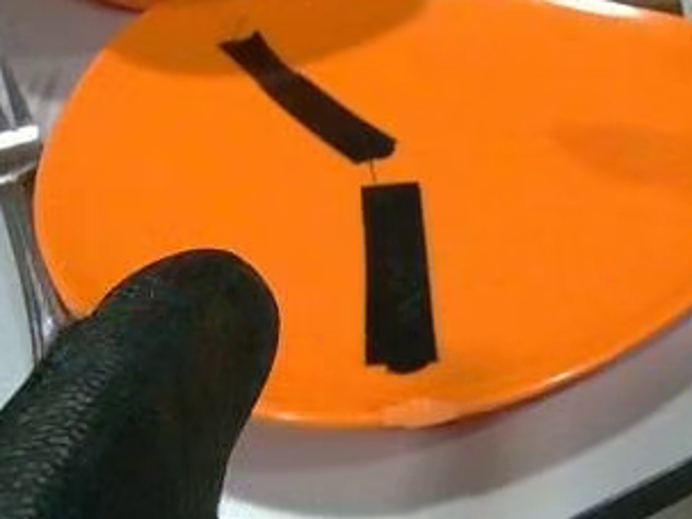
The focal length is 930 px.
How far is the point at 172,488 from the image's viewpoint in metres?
0.076

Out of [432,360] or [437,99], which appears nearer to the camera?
[432,360]

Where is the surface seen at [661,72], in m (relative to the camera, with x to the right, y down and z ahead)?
(0.107, -0.064, 0.301)

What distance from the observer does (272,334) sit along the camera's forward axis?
10.5cm

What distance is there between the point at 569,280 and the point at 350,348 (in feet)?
0.199

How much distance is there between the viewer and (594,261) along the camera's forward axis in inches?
9.59

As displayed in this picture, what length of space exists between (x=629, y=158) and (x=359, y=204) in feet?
0.274

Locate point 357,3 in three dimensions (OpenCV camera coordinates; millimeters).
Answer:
(5, -97, 352)

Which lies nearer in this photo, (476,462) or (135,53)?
(476,462)

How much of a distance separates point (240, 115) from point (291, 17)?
59 millimetres

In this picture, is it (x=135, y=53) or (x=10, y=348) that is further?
(x=135, y=53)

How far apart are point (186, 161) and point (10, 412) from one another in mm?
226

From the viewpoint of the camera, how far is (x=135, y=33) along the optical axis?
33.6cm

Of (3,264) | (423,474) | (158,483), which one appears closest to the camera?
(158,483)

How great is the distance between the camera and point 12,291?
0.269 m

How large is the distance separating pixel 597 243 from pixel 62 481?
0.675 feet

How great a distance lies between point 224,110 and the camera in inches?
12.18

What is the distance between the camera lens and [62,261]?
0.248 m

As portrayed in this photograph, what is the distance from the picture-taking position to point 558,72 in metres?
0.313

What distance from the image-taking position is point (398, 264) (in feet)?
0.825

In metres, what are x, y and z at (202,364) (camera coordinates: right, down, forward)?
(-0.012, 0.009, 0.084)

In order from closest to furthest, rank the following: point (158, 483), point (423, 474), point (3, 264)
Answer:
point (158, 483)
point (423, 474)
point (3, 264)

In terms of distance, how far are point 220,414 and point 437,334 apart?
0.147 meters
